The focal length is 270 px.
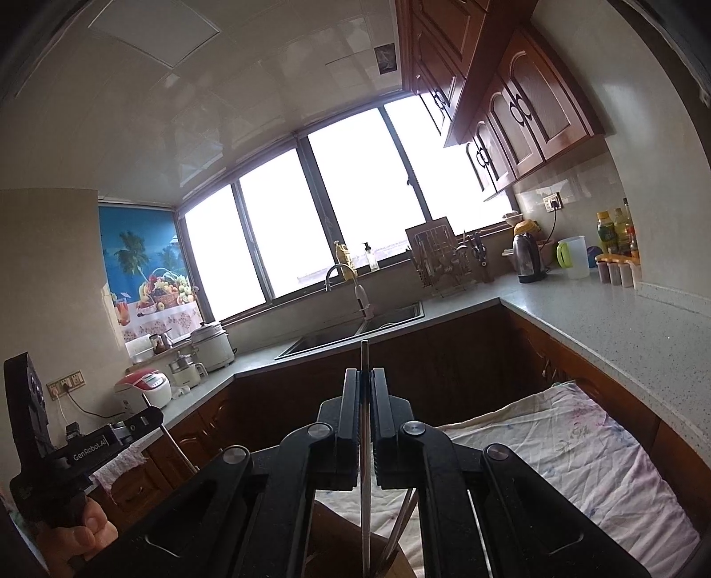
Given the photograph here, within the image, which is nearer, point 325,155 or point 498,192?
point 498,192

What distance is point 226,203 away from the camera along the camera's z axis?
80.11 inches

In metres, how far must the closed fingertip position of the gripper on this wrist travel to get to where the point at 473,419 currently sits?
0.432

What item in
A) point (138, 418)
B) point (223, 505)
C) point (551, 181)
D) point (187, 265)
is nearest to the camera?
point (223, 505)

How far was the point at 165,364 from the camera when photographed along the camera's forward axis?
138.9 cm

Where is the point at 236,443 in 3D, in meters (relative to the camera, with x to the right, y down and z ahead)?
(-0.663, 0.733, 1.217)

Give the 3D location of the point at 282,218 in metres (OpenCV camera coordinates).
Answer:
(-0.607, -0.676, 1.992)

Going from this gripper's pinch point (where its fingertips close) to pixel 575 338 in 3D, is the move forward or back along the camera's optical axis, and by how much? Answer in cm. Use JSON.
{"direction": "forward", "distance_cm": 35.8}

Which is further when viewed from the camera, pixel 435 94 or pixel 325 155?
pixel 325 155

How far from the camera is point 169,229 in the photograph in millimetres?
1944

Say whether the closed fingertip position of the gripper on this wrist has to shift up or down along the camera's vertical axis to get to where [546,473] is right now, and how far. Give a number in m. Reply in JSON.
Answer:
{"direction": "down", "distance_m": 0.207}

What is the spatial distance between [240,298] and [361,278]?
111.4 cm

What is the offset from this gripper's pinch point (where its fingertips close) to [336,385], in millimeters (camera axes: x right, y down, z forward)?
(-119, 351, 1149)

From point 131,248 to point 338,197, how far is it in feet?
5.431

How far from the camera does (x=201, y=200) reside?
2.032 m

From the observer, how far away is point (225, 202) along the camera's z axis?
203.5 cm

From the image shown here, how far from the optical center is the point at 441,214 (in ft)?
5.778

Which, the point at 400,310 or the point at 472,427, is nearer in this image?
the point at 472,427

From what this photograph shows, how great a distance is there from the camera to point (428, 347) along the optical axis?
1164mm

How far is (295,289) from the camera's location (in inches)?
81.35

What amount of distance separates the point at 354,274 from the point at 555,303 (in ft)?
3.769

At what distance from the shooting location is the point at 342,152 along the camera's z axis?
1.819 meters

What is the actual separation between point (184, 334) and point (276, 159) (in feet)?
5.237

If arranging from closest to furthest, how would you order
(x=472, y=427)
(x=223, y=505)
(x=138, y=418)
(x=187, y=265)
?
1. (x=223, y=505)
2. (x=138, y=418)
3. (x=472, y=427)
4. (x=187, y=265)

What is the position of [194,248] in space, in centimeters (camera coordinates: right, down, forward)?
(-154.2, -52.6, 215.8)

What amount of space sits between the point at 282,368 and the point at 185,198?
77.51 inches

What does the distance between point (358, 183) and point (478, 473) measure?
6.584ft
